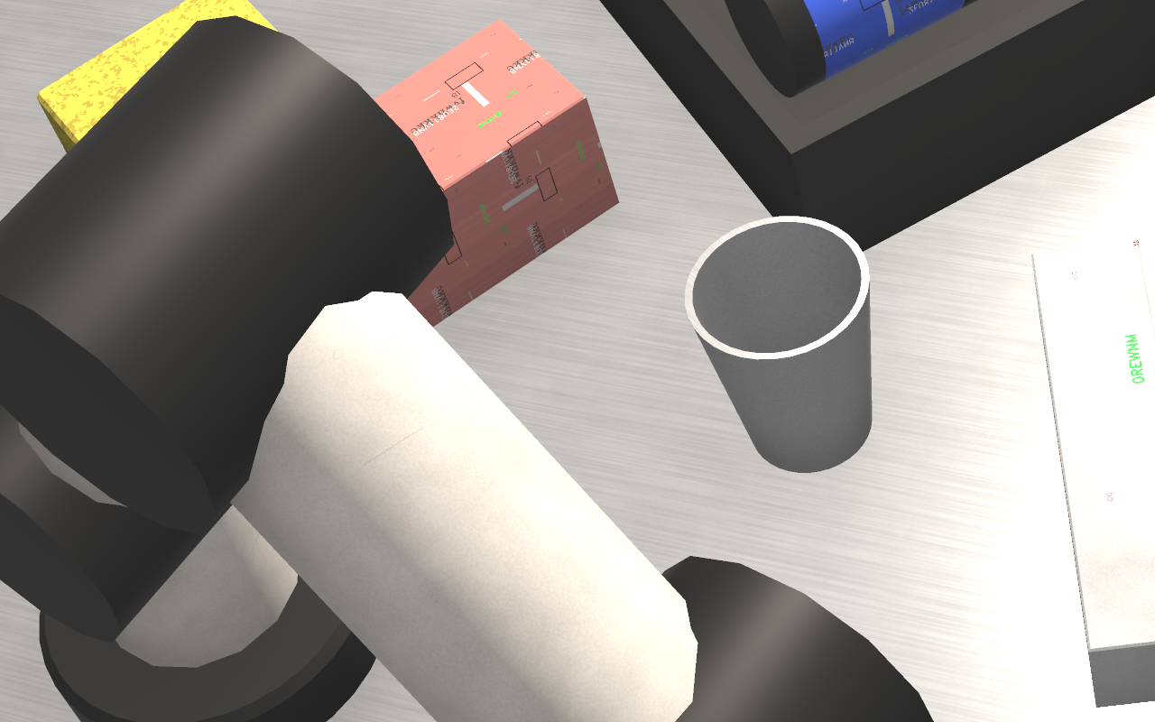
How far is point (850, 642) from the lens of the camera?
762 millimetres

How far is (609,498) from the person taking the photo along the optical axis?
103.7 cm

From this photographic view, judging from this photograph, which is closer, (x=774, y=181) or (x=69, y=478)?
(x=69, y=478)

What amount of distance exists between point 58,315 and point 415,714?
336mm

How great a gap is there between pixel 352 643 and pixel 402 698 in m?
0.03

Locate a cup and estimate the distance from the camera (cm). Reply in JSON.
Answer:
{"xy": [786, 310], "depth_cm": 102.4}

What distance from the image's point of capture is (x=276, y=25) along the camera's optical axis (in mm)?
1264

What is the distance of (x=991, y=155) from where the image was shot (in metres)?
1.08

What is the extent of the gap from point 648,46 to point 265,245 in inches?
18.83

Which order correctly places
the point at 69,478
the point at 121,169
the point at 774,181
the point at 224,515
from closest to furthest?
the point at 121,169 → the point at 69,478 → the point at 224,515 → the point at 774,181

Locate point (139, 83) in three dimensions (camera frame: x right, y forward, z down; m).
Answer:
(-0.130, 0.764, -0.082)

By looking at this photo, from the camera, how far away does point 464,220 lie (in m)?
1.09

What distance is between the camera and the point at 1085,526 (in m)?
0.93

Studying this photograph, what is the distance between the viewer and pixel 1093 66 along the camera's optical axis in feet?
3.53

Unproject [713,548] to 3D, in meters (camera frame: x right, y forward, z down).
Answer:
(0.053, 1.010, 0.073)

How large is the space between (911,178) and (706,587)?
1.117 feet

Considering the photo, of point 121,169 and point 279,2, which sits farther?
point 279,2

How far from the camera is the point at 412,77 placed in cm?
111.7
